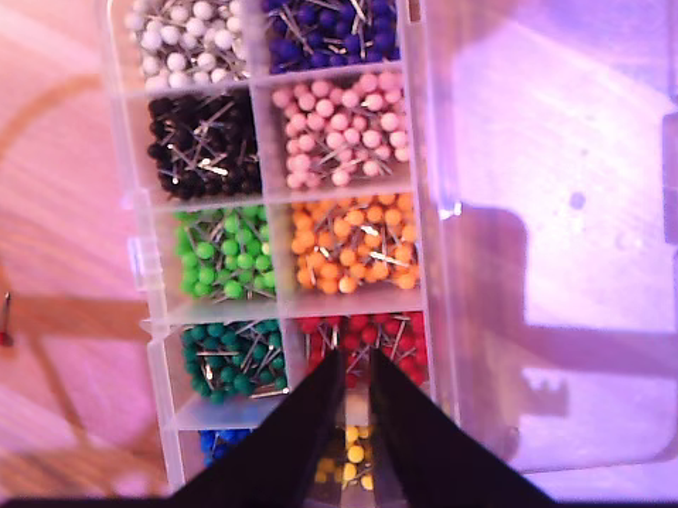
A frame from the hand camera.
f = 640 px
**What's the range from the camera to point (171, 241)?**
It's about 14.7 centimeters away.

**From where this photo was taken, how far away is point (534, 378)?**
Point (534, 378) sits about 15.1 centimeters away.

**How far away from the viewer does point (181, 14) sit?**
Its depth is about 14.0 centimeters.

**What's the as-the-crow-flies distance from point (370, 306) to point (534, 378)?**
Roughly 4.3 centimeters in a straight line.

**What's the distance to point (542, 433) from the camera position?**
Around 15.3 centimeters.

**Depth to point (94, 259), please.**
It's about 16.4 centimeters away.

